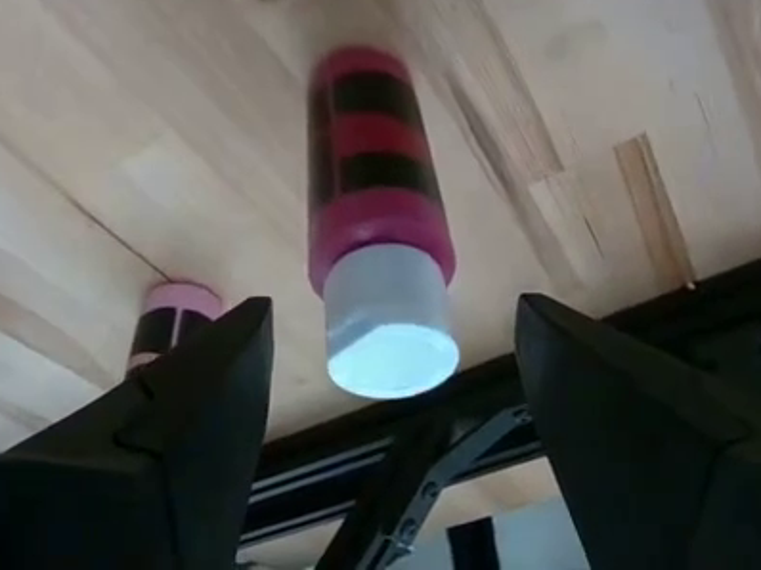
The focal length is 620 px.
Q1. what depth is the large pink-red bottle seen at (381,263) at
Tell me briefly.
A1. Around 12.7 centimeters.

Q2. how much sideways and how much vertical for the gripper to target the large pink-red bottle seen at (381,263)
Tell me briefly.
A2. Approximately 0.4 centimeters left and 0.4 centimeters up.

